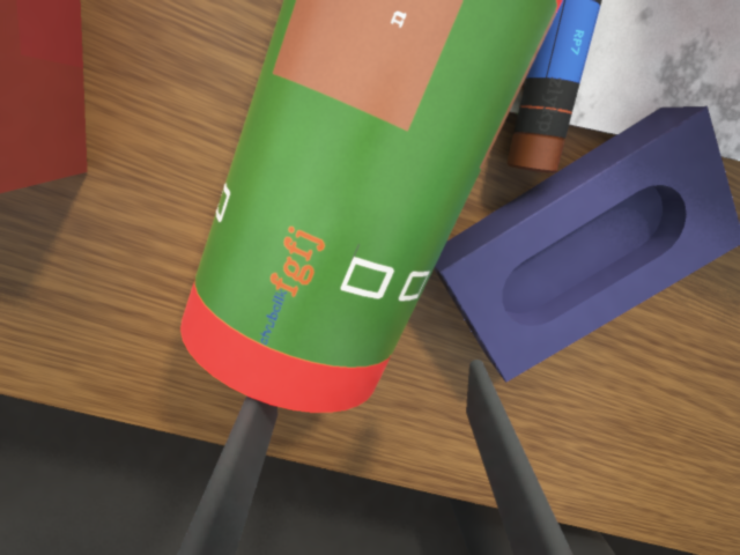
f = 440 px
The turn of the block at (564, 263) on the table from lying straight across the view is 32 degrees.
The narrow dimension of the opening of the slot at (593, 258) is 1.1 in.
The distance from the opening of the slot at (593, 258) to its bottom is 0.5 in.
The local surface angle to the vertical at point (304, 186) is 66 degrees.
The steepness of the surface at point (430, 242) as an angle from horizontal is 42 degrees.
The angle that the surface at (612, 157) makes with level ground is 89 degrees.
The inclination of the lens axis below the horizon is 69 degrees.
